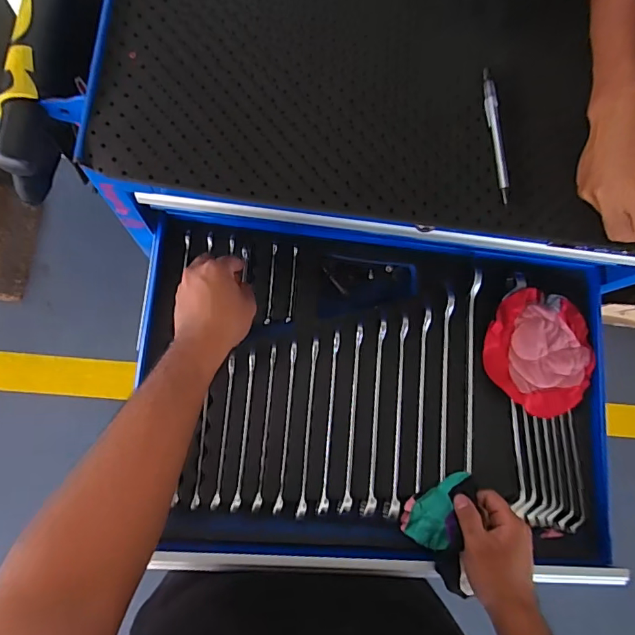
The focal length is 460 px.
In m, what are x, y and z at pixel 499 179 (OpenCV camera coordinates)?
(0.185, -0.140, 0.465)

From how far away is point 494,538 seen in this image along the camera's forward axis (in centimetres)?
46.8

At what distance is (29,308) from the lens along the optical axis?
1.32m

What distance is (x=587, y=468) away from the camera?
592mm

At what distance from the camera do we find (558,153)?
0.48 m

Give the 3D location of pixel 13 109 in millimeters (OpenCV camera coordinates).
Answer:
(-301, -207, 453)

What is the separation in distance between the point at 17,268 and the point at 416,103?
4.250ft

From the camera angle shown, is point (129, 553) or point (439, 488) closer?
point (129, 553)

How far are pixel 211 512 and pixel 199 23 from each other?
52.4 cm

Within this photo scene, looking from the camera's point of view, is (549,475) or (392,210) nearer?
(392,210)

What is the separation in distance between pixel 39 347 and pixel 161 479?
1.16 metres

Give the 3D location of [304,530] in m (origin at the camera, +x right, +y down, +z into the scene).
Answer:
(-0.015, 0.247, 0.529)

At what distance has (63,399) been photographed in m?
1.32

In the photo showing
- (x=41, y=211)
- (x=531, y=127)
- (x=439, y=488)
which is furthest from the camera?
(x=41, y=211)

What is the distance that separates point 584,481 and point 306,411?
1.221 feet

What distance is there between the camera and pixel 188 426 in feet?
1.33

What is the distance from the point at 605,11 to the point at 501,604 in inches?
24.51

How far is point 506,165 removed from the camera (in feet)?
1.53

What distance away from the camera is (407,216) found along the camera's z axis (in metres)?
0.45

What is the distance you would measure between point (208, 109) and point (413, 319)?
1.104 ft

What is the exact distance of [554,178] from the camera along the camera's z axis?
1.569ft

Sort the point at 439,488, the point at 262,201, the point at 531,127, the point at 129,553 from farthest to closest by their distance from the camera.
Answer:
the point at 439,488 > the point at 531,127 > the point at 262,201 > the point at 129,553

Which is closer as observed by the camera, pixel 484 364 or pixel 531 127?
pixel 531 127
